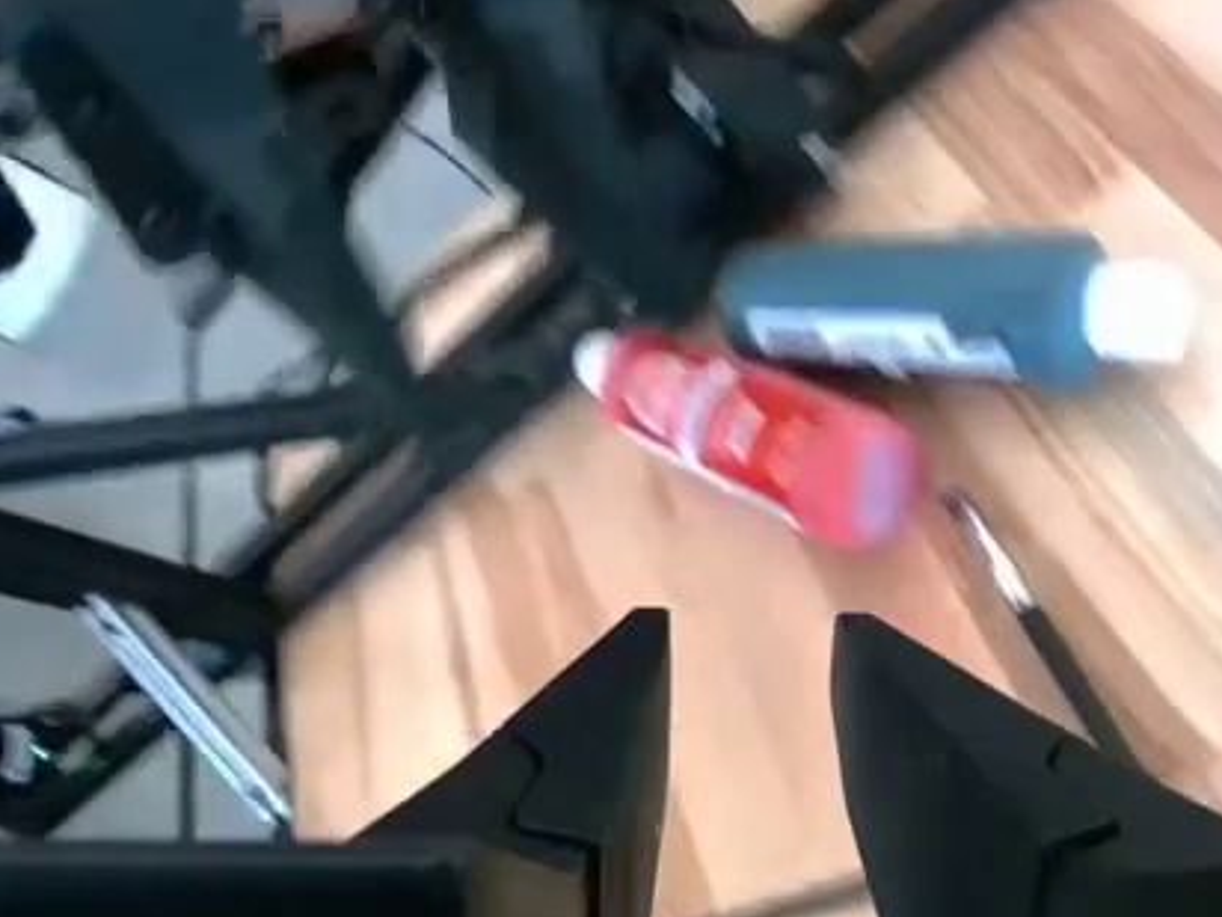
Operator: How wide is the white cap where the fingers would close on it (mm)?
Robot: 31 mm.
